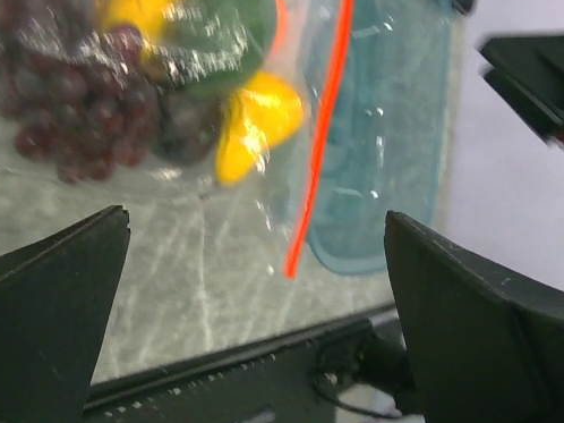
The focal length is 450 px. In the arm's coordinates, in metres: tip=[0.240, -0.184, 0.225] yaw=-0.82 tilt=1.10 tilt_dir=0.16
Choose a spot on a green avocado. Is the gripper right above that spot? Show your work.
Green avocado: at (221, 27)
Where the gripper would land: (29, 178)
Offset right in the image: about 0.076 m
Offset up in the image: about 0.096 m
Image right, in the arm's axes = (cos(yaw), sin(yaw)) = (cos(-0.82), sin(-0.82)) = (0.682, -0.731)
Image up, in the arm's axes = (-sin(yaw), cos(yaw)) = (0.731, 0.682)
Move = offset right * image right + offset up * image up = 0.076 * (0.682, -0.731) + 0.096 * (0.731, 0.682) = (0.122, 0.010) m
New position = tip + move = (0.240, -0.184) + (0.122, 0.010) = (0.362, -0.174) m
Length of the move = sqrt(0.122^2 + 0.010^2) = 0.122 m
Lined up (within 0.02 m)? 0.122 >= 0.02, so no
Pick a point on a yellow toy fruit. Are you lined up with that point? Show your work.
Yellow toy fruit: at (266, 109)
Where the gripper would land: (29, 178)
Offset right in the image: about 0.119 m
Offset up in the image: about 0.049 m
Image right, in the arm's axes = (cos(yaw), sin(yaw)) = (cos(-0.82), sin(-0.82)) = (0.682, -0.731)
Image up, in the arm's axes = (-sin(yaw), cos(yaw)) = (0.731, 0.682)
Move = offset right * image right + offset up * image up = 0.119 * (0.682, -0.731) + 0.049 * (0.731, 0.682) = (0.117, -0.054) m
New position = tip + move = (0.240, -0.184) + (0.117, -0.054) = (0.357, -0.238) m
Length of the move = sqrt(0.117^2 + (-0.054)^2) = 0.129 m
Lined up (within 0.02 m)? 0.129 >= 0.02, so no
